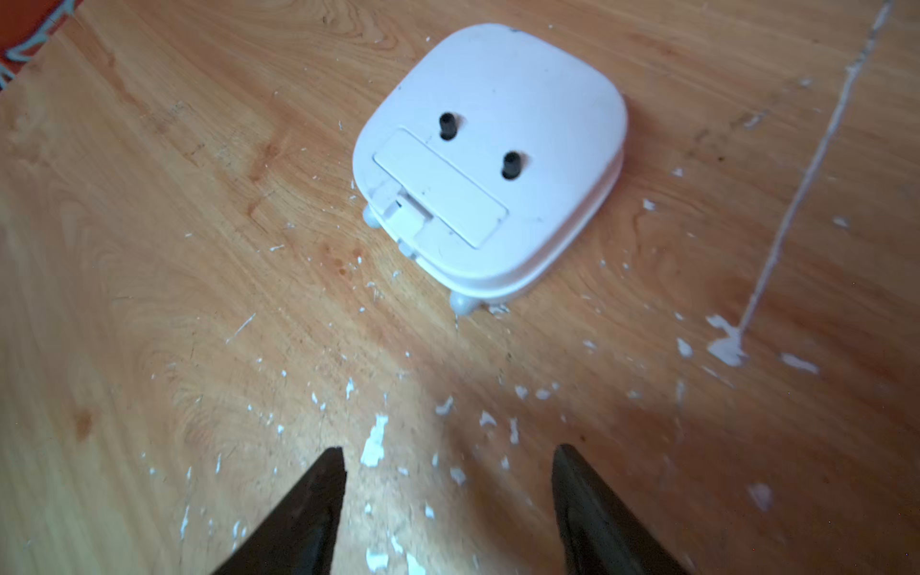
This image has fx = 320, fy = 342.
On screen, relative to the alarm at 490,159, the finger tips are lower.
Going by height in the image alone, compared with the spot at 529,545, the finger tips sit higher.
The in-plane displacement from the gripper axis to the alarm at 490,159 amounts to 1.4 centimetres right and 7.2 centimetres up.
